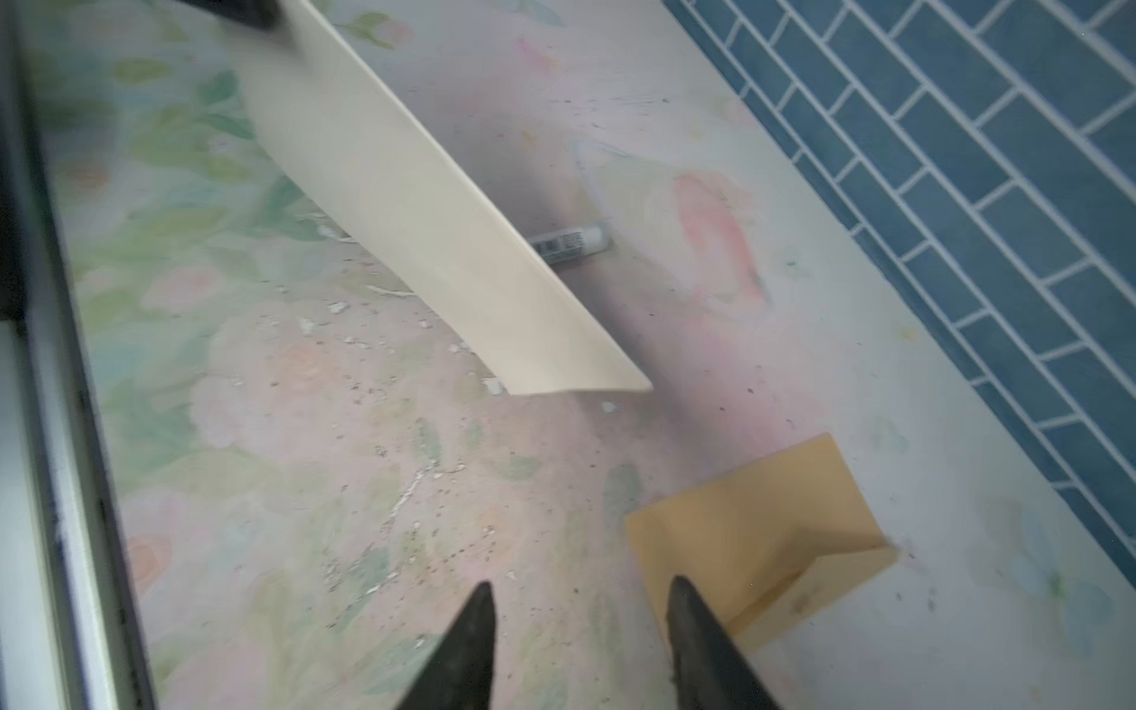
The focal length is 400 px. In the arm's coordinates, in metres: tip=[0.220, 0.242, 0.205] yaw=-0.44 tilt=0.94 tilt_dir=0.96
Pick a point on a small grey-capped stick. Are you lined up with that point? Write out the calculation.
Small grey-capped stick: at (571, 242)
Where the gripper would land if it went straight down: (504, 587)
Gap right in the picture ≈ 0.037 m
Gap up in the picture ≈ 0.259 m
Picture right, in the arm's axes = (cos(yaw), sin(yaw)) = (cos(-0.44), sin(-0.44)) = (0.905, -0.426)
Picture up, in the arm's axes = (-sin(yaw), cos(yaw)) = (0.426, 0.905)
Move = gap right × picture right + gap up × picture up = 0.037 × (0.905, -0.426) + 0.259 × (0.426, 0.905) = (0.144, 0.219) m
Goal = tip + move = (0.220, 0.242) + (0.144, 0.219) = (0.364, 0.461) m
Length of the move = √(0.144² + 0.219²) = 0.262 m
Lined up (within 0.02 m)? 0.262 ≥ 0.02, so no
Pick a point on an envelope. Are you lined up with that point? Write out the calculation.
Envelope: at (756, 523)
Where the gripper would land if it went straight down: (504, 587)
Gap right in the picture ≈ 0.198 m
Gap up in the picture ≈ 0.042 m
Picture right, in the arm's axes = (cos(yaw), sin(yaw)) = (cos(-0.44), sin(-0.44)) = (0.905, -0.426)
Picture up, in the arm's axes = (-sin(yaw), cos(yaw)) = (0.426, 0.905)
Move = gap right × picture right + gap up × picture up = 0.198 × (0.905, -0.426) + 0.042 × (0.426, 0.905) = (0.197, -0.046) m
Goal = tip + move = (0.220, 0.242) + (0.197, -0.046) = (0.417, 0.196) m
Length of the move = √(0.197² + (-0.046)²) = 0.202 m
Lined up (within 0.02 m)? 0.202 ≥ 0.02, so no
